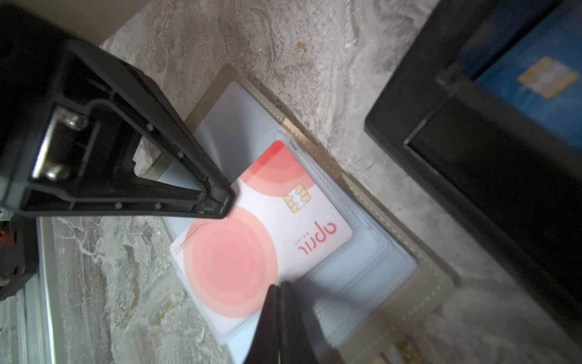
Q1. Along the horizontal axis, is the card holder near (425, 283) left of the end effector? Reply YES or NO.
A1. NO.

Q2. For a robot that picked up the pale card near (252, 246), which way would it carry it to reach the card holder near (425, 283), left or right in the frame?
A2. right

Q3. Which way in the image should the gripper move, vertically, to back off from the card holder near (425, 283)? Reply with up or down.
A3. down

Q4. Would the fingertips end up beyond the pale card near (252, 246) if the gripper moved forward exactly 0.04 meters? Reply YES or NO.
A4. YES.

